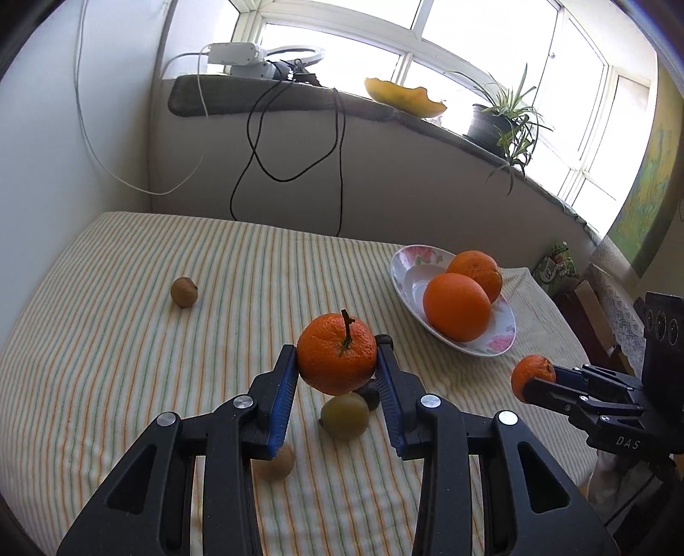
- Where along the depth axis is the surface at (x=322, y=181), counting from the camera (meters)?
- roughly 0.486 meters
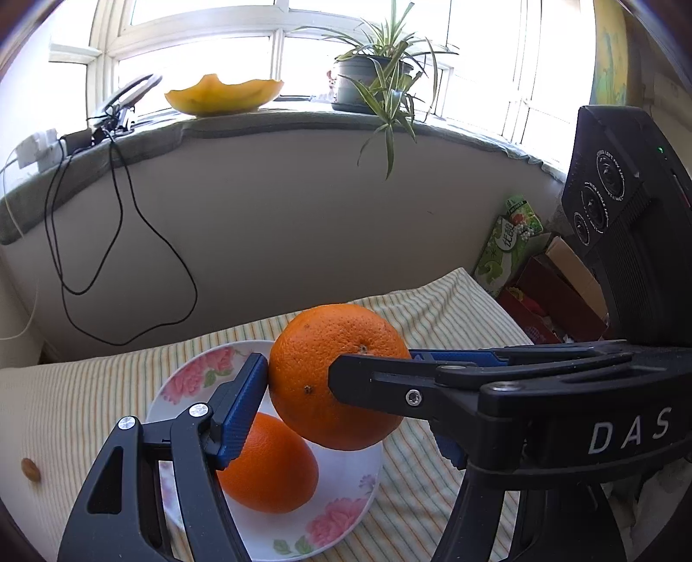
- Where along the depth axis is the surface at (x=384, y=313), counting from the camera (meters)?
- roughly 0.291 meters
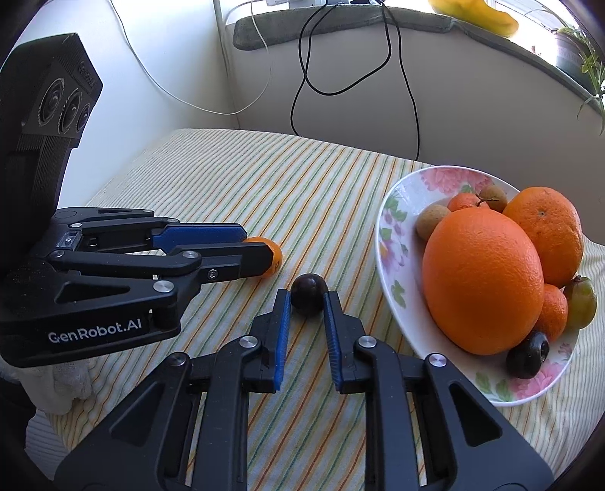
- Where along the depth axis is the surface at (x=295, y=196), counting from the camera (meters)?
- roughly 0.194 meters
